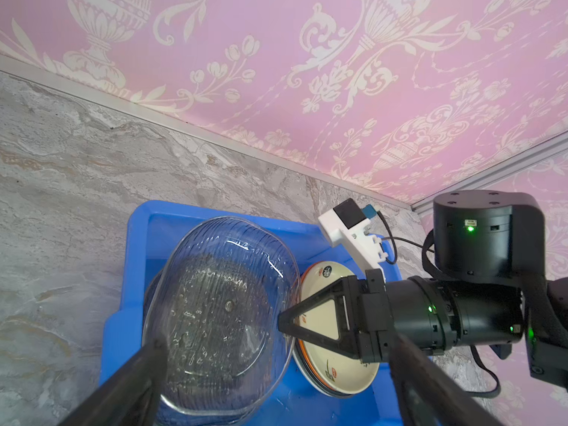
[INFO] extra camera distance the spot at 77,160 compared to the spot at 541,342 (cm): 8.4
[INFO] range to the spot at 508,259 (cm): 19.5
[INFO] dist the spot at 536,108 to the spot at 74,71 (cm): 79.4
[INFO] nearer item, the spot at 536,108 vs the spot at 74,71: spot at 74,71
